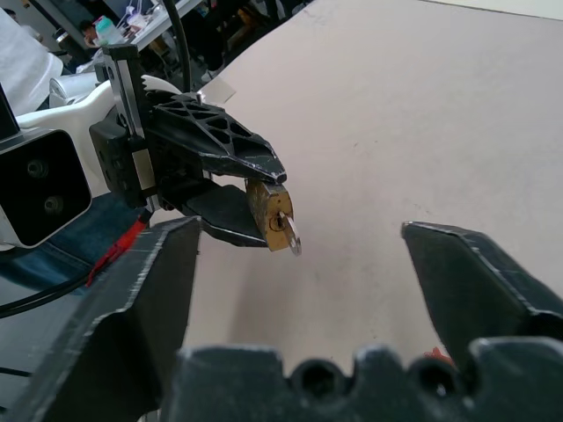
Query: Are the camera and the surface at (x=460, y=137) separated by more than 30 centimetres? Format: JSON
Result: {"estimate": false}
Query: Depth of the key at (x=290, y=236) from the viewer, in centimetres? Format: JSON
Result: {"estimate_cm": 12.4}
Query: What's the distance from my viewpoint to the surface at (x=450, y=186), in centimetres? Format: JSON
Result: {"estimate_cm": 21.5}
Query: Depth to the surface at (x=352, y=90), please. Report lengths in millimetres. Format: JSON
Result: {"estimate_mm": 345}
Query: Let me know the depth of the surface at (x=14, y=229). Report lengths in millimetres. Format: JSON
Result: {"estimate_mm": 132}
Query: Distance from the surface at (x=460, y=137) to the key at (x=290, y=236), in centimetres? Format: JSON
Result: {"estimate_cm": 17.5}
